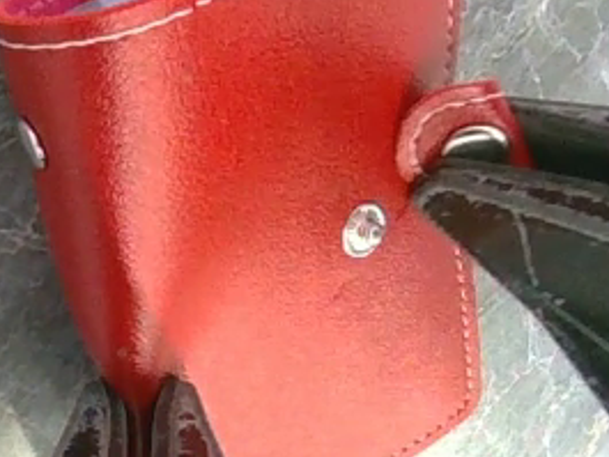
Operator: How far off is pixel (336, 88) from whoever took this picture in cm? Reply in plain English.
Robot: Pixel (336, 88) has a depth from the camera of 14.1 centimetres.
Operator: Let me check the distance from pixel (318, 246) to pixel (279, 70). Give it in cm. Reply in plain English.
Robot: The straight-line distance between pixel (318, 246) and pixel (279, 70) is 3.1 centimetres.
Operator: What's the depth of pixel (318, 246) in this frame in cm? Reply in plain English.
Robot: The camera sees pixel (318, 246) at a depth of 15.1 centimetres.
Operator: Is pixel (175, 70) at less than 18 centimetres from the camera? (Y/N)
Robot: Y.
